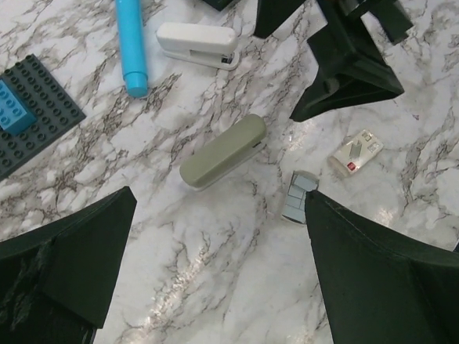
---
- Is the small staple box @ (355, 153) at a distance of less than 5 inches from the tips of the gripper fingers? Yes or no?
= no
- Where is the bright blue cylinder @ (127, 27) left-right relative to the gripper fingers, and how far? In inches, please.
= left by 5.0
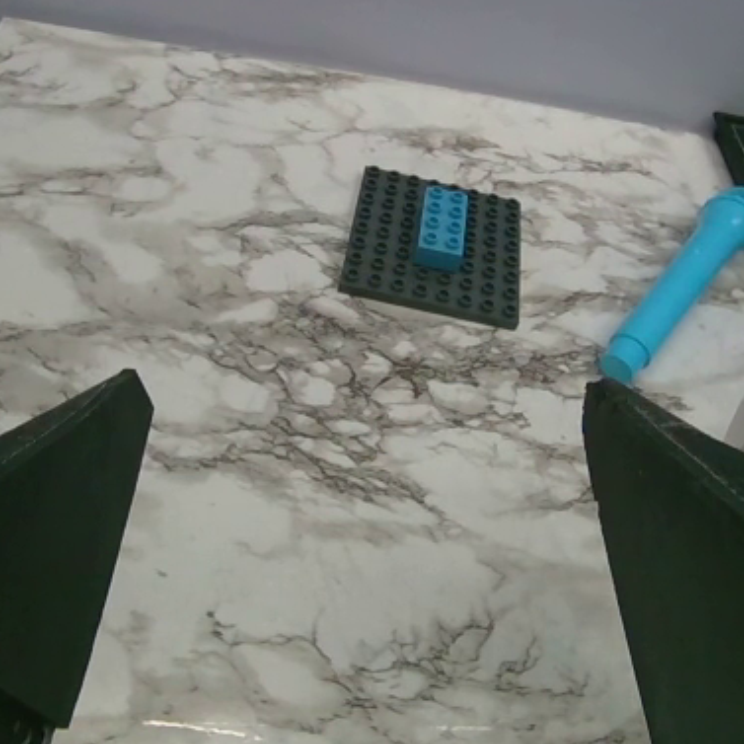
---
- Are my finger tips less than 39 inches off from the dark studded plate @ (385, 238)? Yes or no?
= yes
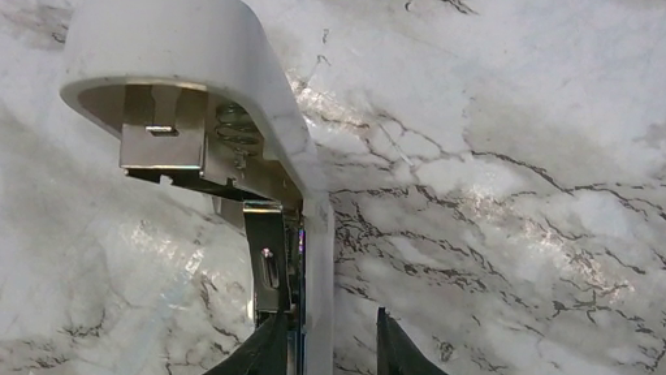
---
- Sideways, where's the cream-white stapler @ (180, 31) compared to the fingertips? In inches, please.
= left by 0.6
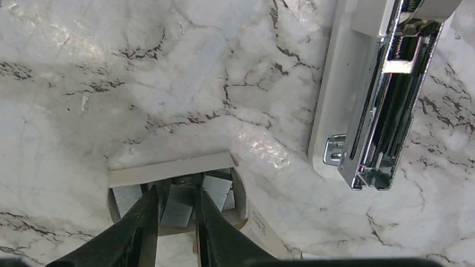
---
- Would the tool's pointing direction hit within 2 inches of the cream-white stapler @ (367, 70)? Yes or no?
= no
